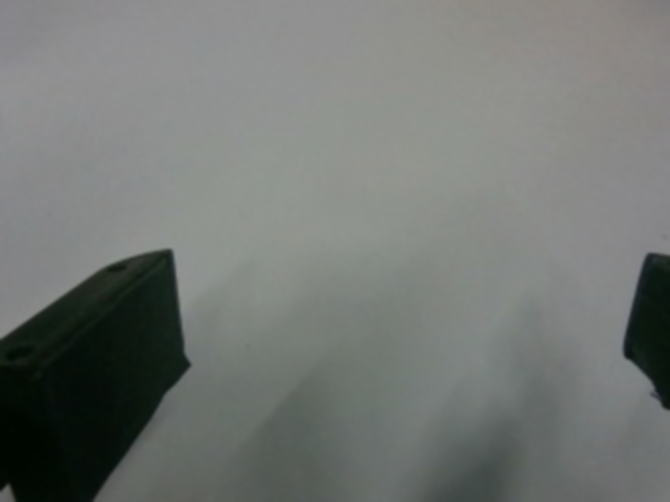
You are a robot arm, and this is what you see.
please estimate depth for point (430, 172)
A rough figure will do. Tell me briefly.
Along the camera's viewing axis, point (430, 172) is 7 inches out.
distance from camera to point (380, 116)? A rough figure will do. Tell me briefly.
Relative to the camera, point (380, 116) sits at a depth of 8 inches.
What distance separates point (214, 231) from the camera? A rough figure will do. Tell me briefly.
The depth of point (214, 231) is 6 inches.
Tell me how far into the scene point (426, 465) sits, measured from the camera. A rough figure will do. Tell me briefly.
The depth of point (426, 465) is 4 inches.
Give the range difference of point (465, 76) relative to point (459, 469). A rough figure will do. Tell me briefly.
The depth gap between point (459, 469) and the farther point (465, 76) is 4 inches.
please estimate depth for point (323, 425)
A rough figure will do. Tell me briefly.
Relative to the camera, point (323, 425) sits at a depth of 5 inches.
